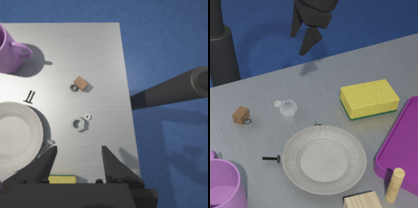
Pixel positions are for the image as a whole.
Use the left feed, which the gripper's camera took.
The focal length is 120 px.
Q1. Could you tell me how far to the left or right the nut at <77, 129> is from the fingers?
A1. About 0.6 inches to the left, I think.

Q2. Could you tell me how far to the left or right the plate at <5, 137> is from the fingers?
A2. About 7.0 inches to the left, I think.

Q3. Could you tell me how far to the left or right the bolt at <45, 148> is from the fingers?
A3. About 3.5 inches to the left, I think.

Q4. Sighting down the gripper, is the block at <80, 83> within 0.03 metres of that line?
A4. No

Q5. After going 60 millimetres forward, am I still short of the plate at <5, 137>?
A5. Yes

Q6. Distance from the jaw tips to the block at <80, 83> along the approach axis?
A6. Around 6.8 inches to go.

